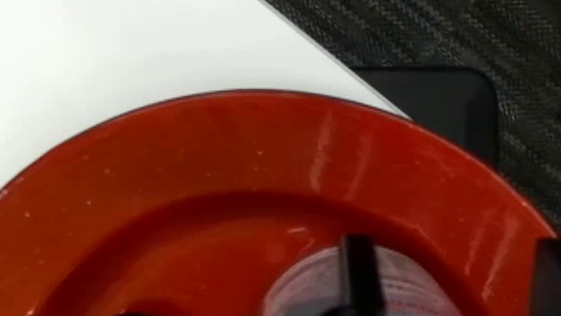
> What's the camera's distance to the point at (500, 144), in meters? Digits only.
1.036
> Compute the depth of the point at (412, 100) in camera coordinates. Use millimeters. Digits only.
1024
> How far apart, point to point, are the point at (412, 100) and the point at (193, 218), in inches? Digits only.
31.0
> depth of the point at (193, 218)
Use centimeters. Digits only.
27.1
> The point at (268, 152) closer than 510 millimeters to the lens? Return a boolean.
true
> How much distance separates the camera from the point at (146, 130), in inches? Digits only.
10.2
